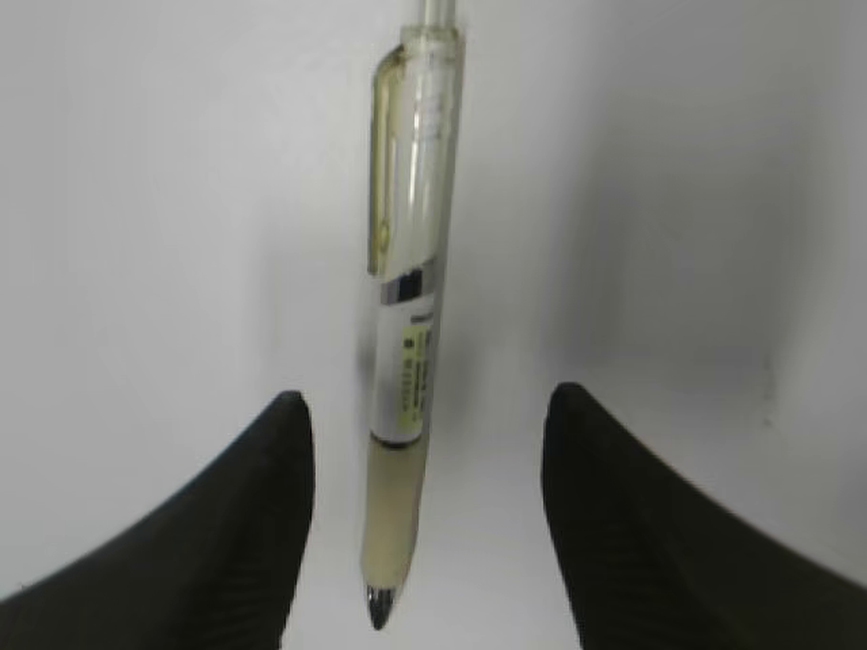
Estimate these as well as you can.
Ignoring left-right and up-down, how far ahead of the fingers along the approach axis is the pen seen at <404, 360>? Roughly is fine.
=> approximately 20 millimetres
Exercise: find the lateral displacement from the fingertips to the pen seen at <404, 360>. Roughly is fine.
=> 5 millimetres to the left
